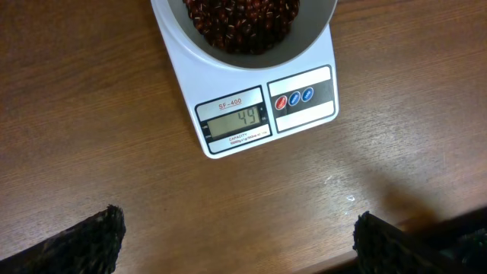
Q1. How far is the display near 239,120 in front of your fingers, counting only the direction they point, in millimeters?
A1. Looks like 161 millimeters.

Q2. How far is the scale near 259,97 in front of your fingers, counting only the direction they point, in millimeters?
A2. Looks like 167 millimeters.

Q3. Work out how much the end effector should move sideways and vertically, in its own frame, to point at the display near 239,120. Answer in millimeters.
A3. You'd move 4 millimeters to the left and 22 millimeters down.

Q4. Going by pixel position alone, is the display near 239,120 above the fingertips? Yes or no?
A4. Yes.

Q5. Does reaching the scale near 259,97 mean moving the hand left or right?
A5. From what I can see, right.

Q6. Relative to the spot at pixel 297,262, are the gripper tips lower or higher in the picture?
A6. In the picture, the gripper tips appear higher than the spot at pixel 297,262.

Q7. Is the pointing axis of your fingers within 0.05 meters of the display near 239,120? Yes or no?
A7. yes

